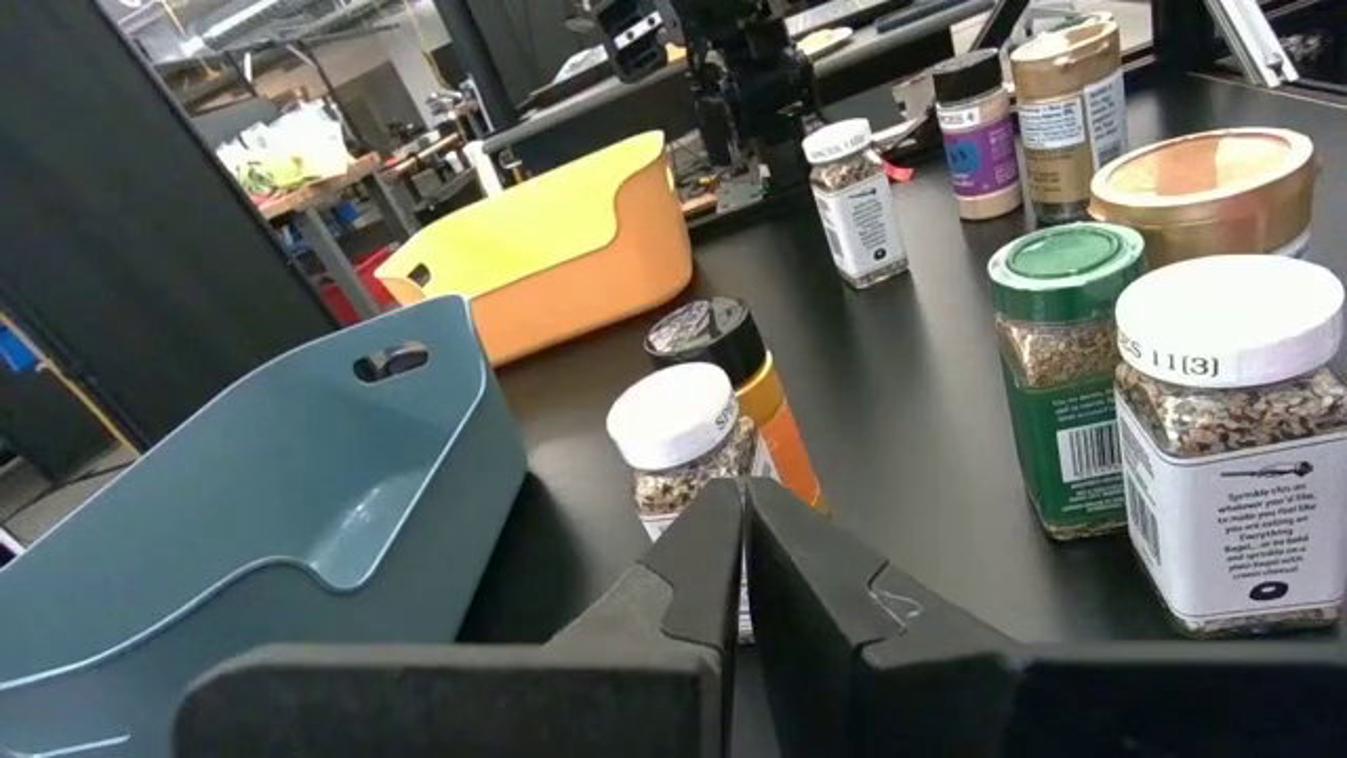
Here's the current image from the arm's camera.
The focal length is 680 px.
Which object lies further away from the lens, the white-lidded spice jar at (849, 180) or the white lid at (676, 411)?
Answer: The white-lidded spice jar
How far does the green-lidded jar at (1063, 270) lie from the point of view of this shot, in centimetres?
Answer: About 20.5 centimetres
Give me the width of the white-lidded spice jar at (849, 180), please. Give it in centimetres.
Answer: About 4.7 centimetres
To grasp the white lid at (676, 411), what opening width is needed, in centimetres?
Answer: About 4.2 centimetres
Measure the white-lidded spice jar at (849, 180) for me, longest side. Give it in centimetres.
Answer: About 11.1 centimetres
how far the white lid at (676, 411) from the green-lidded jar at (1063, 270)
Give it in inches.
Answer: About 5.0 inches
